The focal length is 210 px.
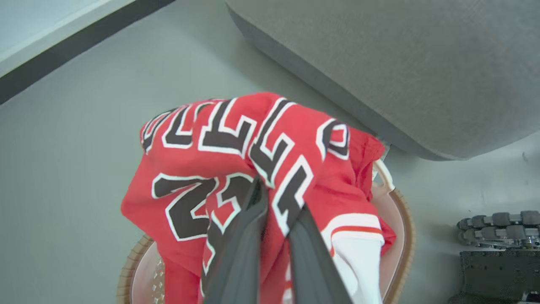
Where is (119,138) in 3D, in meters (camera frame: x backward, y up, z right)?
(-0.378, 0.045, -0.286)

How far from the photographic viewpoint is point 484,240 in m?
0.350

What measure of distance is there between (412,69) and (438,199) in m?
0.319

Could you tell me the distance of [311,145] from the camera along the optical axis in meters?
0.080

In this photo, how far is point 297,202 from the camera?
0.243 ft

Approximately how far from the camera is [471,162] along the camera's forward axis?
1.572 ft

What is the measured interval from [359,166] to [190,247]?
196 millimetres

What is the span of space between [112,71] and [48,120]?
0.506ft

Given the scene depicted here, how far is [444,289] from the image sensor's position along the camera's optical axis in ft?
1.222

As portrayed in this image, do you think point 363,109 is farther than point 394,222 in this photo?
Yes

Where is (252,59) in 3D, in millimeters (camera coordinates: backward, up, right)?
(-483, 244, -43)

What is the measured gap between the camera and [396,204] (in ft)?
0.817

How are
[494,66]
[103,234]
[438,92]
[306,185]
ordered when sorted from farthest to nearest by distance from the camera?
1. [103,234]
2. [438,92]
3. [494,66]
4. [306,185]

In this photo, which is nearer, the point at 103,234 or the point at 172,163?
the point at 172,163

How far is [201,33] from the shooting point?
49.2 cm

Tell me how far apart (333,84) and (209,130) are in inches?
12.87

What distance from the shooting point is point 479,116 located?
0.839 ft

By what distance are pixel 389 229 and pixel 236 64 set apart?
0.445 m

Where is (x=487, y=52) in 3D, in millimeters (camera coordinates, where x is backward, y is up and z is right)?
(-206, 118, 234)

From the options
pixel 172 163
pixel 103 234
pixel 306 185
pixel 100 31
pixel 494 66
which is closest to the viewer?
pixel 306 185

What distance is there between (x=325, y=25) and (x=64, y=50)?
1.654 feet

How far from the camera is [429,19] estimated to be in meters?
0.217

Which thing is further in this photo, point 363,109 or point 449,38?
point 363,109
